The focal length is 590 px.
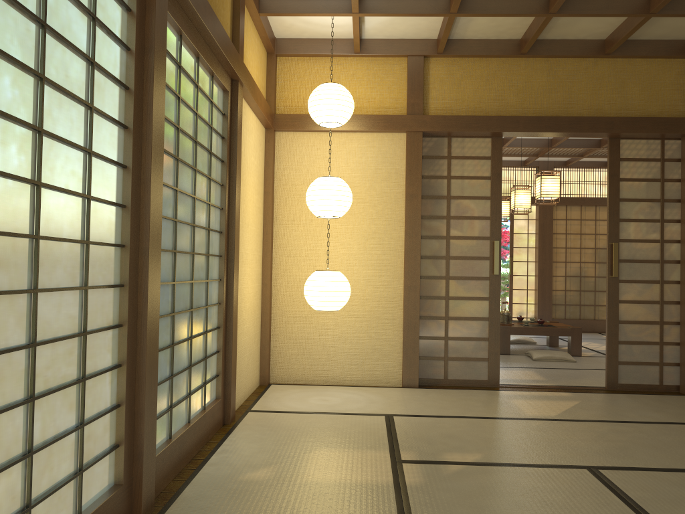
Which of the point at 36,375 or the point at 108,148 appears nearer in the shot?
the point at 36,375

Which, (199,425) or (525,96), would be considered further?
(525,96)

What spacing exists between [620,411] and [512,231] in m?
6.52

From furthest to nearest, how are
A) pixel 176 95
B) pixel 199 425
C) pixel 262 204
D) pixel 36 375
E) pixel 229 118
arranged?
pixel 262 204 → pixel 229 118 → pixel 199 425 → pixel 176 95 → pixel 36 375

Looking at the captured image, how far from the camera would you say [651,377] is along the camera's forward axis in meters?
5.22

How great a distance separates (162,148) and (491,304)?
361 cm

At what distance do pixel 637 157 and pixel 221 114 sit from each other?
3.72m

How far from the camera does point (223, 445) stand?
10.9ft

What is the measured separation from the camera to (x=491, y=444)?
3.46 meters

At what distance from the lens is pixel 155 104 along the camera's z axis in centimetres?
237

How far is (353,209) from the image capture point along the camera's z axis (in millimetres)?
5236

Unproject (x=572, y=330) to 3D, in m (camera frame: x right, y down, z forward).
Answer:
(2.83, 0.90, 7.30)

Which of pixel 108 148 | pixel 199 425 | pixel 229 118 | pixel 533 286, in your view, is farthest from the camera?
pixel 533 286

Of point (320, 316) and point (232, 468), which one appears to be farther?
point (320, 316)

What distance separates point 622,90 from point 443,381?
2.99 m

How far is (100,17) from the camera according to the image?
2.03m

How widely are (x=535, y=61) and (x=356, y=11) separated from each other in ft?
5.90

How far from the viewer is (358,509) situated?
8.11ft

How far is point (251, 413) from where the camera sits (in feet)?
13.4

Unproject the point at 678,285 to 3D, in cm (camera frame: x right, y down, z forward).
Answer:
(297, 25, 524)

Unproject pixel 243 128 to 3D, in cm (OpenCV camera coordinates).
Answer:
(-72, -93, 428)

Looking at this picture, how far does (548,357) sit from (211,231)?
15.5 ft

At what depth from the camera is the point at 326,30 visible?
5.04 metres
